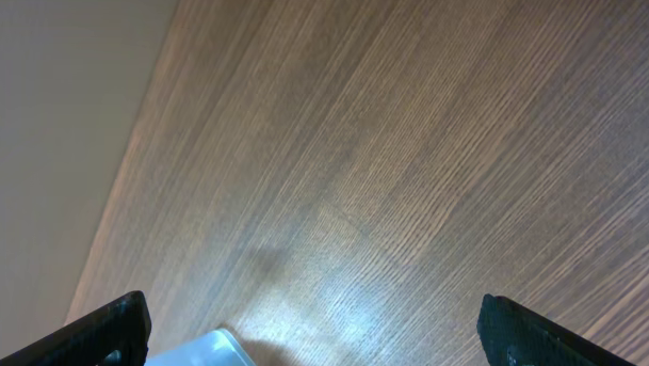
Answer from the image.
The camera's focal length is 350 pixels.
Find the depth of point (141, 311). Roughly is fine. 9 centimeters.
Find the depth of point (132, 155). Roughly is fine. 46 centimeters.
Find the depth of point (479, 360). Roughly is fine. 28 centimeters.
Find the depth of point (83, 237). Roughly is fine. 50 centimeters.
